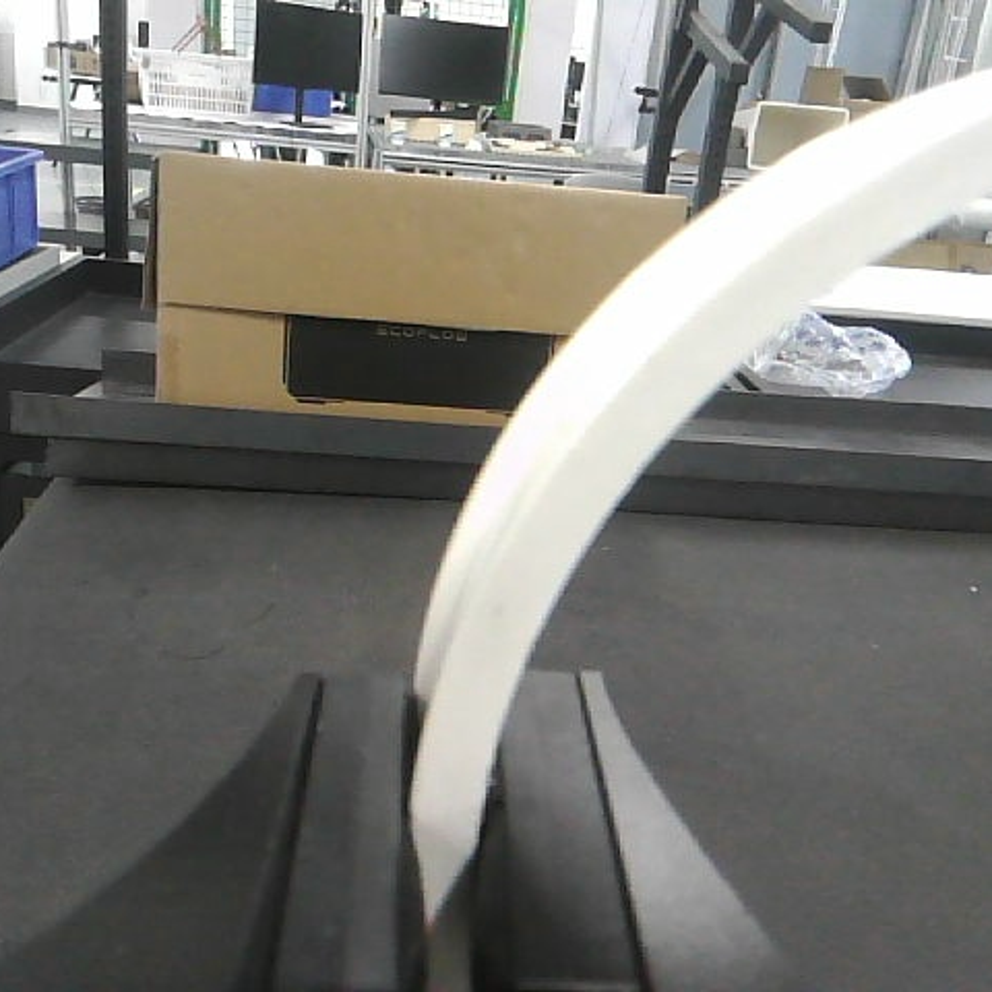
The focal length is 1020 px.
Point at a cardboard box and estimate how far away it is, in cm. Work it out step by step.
Location: (321, 290)
Opposite edges: (402, 418), (423, 177)
Size in the image = √((423 − 402)² + (418 − 177)²) = 242 px
Physical size ≈ 20.9 cm
Depth = focal length × physical size ÷ size in the image = 1020 × 20.9 ÷ 242 = 88.1 cm
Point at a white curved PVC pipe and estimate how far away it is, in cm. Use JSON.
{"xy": [877, 180], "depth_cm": 7.9}
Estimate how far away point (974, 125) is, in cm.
7.9
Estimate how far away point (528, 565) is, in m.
0.083
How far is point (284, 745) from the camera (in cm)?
8.8
